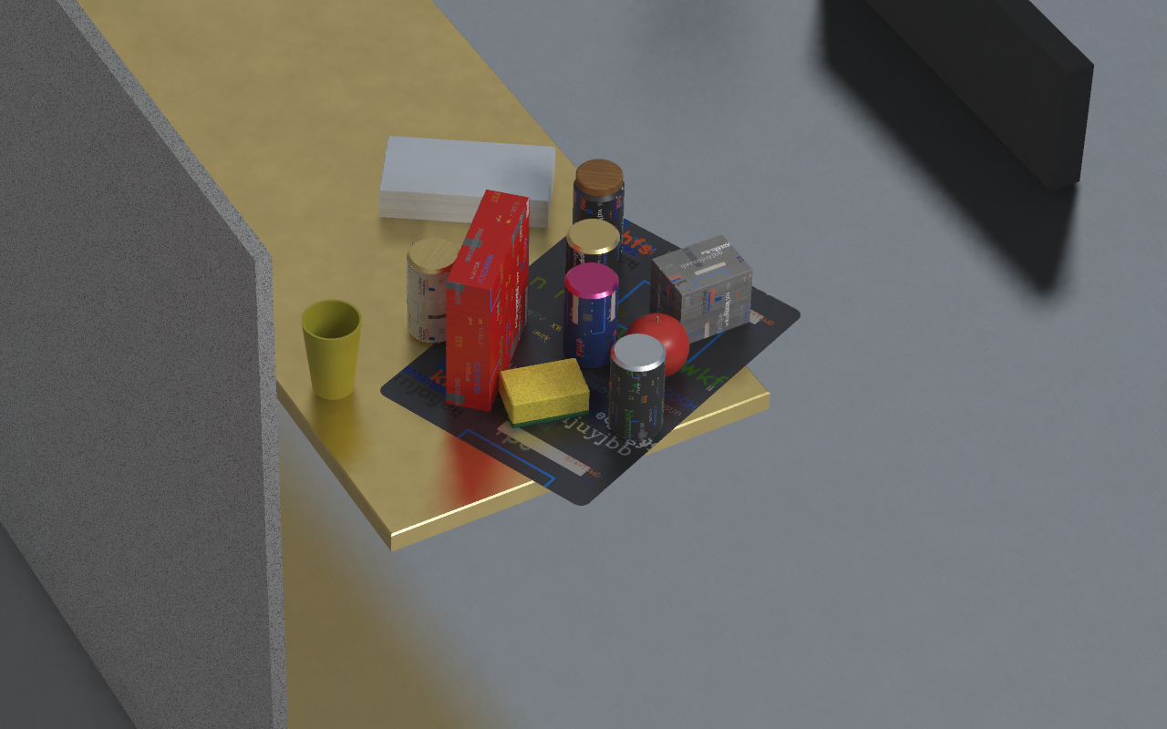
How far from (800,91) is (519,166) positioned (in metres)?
1.293

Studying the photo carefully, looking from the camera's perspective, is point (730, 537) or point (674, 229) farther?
point (674, 229)

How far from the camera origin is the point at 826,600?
6.150 metres

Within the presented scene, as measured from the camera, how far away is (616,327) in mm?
5516

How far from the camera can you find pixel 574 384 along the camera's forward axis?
5.454 meters

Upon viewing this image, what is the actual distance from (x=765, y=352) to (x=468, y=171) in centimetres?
91.4

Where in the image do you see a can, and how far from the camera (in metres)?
(428,288), 5.494 metres

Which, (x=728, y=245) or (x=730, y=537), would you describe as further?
(x=730, y=537)

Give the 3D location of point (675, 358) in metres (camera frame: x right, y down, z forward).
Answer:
(0.111, -0.007, 5.481)

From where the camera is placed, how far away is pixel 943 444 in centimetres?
638.2

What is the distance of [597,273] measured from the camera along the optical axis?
215.68 inches

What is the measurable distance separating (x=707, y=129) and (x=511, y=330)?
1433 millimetres

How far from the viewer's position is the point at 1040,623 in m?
6.127

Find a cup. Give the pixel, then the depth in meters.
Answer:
[332, 346], 5.411 meters

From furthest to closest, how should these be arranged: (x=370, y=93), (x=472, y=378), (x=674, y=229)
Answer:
(x=674, y=229) > (x=370, y=93) > (x=472, y=378)

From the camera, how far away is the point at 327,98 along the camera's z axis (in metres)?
5.904

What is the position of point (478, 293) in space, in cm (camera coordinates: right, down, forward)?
(-12.5, -8.4, 534.6)

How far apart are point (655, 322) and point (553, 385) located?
0.149 metres

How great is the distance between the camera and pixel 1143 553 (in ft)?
20.439
